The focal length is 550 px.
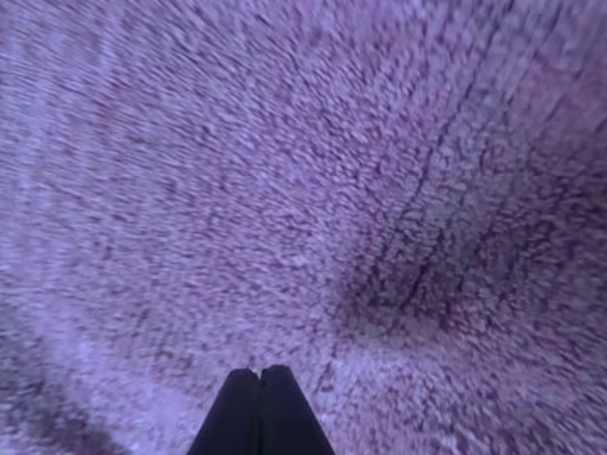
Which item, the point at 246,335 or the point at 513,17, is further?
the point at 246,335

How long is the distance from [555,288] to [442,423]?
0.04 m

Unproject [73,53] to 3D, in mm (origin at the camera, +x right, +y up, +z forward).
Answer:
(-55, 42, 125)

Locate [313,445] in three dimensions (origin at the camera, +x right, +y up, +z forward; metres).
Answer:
(0.001, -0.026, 0.067)

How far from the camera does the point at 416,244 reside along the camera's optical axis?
0.11m

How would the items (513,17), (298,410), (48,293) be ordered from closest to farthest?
(298,410) < (513,17) < (48,293)

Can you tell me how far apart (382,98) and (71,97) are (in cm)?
7.5

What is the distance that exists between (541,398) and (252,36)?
0.305ft

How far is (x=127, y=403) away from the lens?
5.74 inches

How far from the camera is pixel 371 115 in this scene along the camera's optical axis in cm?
11.0

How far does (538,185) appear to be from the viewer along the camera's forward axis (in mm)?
104

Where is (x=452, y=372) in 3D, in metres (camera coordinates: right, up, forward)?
(0.030, -0.030, 0.118)

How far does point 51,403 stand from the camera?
5.91 inches

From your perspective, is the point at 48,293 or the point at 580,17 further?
the point at 48,293

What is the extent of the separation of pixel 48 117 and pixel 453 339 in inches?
4.25

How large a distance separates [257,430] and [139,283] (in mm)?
73

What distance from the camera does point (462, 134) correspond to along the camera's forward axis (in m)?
0.11

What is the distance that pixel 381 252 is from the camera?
0.12 metres

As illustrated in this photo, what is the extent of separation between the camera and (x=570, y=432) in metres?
0.11

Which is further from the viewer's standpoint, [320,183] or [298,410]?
[320,183]

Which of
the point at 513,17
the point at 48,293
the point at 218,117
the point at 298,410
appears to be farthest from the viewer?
the point at 48,293

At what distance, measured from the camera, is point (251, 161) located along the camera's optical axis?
4.70 inches
